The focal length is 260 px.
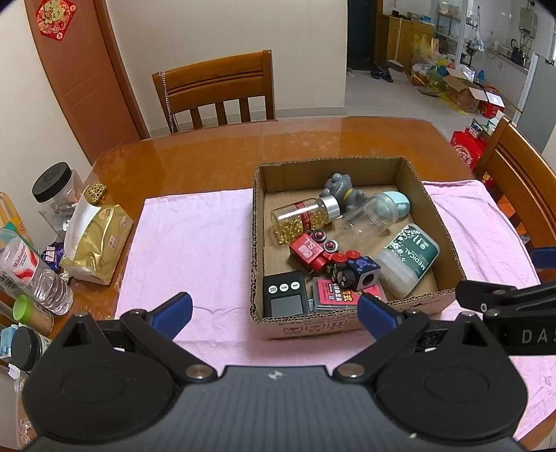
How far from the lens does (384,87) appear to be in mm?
2495

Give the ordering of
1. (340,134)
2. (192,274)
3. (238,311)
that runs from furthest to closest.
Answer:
(340,134) → (192,274) → (238,311)

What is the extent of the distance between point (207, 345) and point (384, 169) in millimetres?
383

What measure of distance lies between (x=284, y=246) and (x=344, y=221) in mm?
91

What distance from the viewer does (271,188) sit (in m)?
0.425

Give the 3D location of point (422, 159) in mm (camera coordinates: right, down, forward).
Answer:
(325, -165, 489)

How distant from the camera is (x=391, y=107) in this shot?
85.26 inches

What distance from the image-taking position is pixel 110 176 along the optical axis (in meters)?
0.538

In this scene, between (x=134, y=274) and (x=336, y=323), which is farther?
(x=134, y=274)

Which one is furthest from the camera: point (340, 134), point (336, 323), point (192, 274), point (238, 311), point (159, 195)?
point (340, 134)

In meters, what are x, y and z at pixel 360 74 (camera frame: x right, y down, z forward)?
(1.117, -2.075, 2.767)

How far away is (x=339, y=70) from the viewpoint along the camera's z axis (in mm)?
1734

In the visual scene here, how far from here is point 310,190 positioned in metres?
0.430

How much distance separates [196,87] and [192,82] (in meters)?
0.021

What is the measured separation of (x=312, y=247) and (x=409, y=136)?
0.448 m

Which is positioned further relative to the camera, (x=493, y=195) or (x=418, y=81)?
(x=418, y=81)

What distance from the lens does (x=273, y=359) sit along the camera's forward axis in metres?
0.284

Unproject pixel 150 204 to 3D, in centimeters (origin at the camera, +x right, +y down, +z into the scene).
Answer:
(-24.0, -5.7, 45.8)

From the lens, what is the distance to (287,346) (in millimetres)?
293

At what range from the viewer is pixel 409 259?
0.284 metres

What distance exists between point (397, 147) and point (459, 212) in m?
0.213

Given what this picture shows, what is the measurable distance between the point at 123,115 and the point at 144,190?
1767 millimetres

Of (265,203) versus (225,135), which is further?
(225,135)
